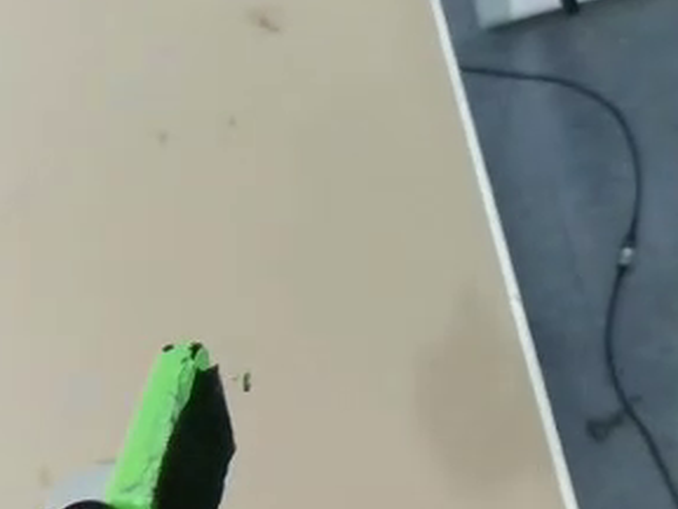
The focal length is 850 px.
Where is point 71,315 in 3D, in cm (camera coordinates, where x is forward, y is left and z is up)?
(39.2, 12.8, -3.0)

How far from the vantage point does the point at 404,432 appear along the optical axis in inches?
13.55

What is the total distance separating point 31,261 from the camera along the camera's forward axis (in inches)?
15.83

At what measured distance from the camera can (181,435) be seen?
4.67 inches

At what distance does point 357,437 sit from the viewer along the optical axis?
349 mm

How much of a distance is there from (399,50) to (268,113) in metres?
0.066

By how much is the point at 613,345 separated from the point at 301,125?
964 millimetres

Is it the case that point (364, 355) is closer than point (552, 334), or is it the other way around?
point (364, 355)

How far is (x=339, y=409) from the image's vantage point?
1.157 ft

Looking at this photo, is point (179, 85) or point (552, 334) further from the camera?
point (552, 334)

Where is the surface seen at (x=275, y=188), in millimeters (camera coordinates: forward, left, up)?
(374, 28, 29)

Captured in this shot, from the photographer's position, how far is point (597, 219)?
4.096 ft

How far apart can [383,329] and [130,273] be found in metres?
0.122

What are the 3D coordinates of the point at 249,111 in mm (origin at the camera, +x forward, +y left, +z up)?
(383, 42, 64)

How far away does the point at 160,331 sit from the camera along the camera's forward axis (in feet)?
1.241

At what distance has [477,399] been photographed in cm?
33.9

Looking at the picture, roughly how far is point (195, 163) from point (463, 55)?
102.0 cm

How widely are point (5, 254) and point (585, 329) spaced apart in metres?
0.993

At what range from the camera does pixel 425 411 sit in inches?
13.51

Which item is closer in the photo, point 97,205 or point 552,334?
point 97,205

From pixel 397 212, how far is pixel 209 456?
0.238 metres
